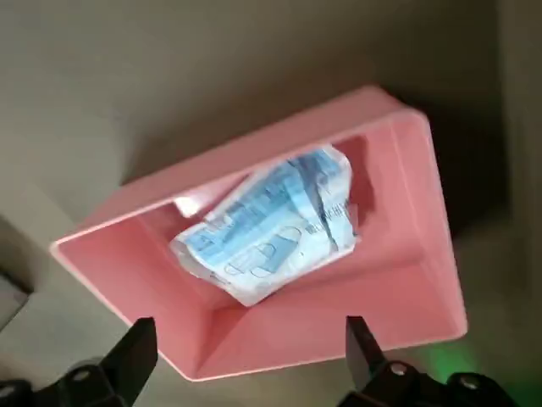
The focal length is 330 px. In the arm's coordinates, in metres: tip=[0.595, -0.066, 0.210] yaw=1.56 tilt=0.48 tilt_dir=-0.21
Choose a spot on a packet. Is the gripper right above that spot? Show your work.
Packet: pixel (271, 225)
Going straight down, the gripper lands at: (283, 146)
Error right in the picture ≈ -0.011 m
Error up in the picture ≈ -0.080 m
Picture right, in the arm's axes = (cos(yaw), sin(yaw)) = (cos(1.56), sin(1.56)) = (0.011, 1.000)
Picture up, in the arm's axes = (-sin(yaw), cos(yaw)) = (-1.000, 0.011)
Move = error right · picture right + error up · picture up = -0.011 · (0.011, 1.000) + (-0.080) · (-1.000, 0.011) = (0.080, -0.012) m
New position = tip + move = (0.595, -0.066) + (0.080, -0.012) = (0.675, -0.078) m
Length of the move = √(0.080² + (-0.012)²) = 0.081 m
Lined up (within 0.02 m)? 0.081 ≥ 0.02, so no
